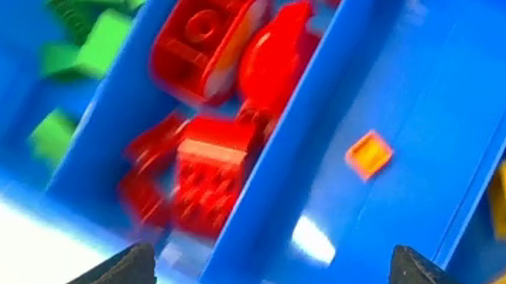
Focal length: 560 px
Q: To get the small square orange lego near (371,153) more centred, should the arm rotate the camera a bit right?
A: yes
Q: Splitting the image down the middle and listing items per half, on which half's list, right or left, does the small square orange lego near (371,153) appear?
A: right
